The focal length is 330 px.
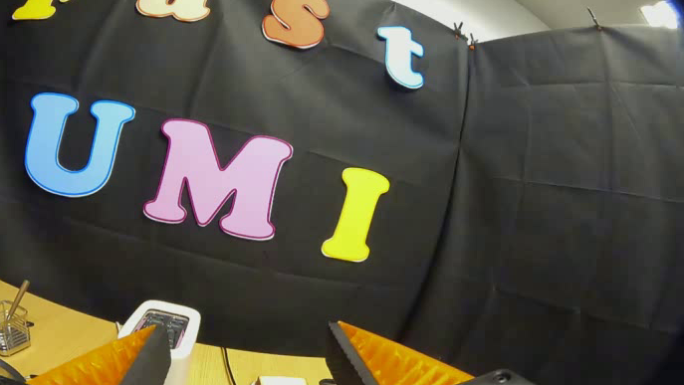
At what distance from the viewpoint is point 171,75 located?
31.22 inches

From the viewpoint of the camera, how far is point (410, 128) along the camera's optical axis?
3.621 ft

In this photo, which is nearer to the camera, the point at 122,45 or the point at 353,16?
the point at 122,45

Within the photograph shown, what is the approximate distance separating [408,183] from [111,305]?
104.0 cm

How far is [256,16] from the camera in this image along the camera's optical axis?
35.97 inches

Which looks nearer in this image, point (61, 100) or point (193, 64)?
point (61, 100)

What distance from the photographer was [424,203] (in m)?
1.10

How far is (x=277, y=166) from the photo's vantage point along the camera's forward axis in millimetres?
899

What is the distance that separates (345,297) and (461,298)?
0.41 metres

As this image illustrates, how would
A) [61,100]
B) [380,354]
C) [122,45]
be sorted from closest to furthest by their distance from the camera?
[380,354] < [61,100] < [122,45]

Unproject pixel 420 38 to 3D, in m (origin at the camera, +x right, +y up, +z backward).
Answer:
(0.377, 0.712, -1.194)

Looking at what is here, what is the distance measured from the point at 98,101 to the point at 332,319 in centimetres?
104.1

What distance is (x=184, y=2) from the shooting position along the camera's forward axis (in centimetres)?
80.4

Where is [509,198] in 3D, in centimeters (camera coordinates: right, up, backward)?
(59.3, -2.5, -101.7)

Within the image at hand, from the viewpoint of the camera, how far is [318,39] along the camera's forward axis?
1.00 meters

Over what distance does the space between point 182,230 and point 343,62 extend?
80.2 centimetres

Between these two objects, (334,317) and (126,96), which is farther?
(334,317)

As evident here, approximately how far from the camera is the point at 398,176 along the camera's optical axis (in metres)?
1.06

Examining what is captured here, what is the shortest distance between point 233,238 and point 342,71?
0.70 metres

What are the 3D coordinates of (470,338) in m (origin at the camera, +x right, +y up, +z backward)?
(0.480, -0.547, -0.942)

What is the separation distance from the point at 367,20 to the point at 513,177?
841mm

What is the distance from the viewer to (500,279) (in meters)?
0.96

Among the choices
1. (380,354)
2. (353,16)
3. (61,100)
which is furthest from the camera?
(353,16)
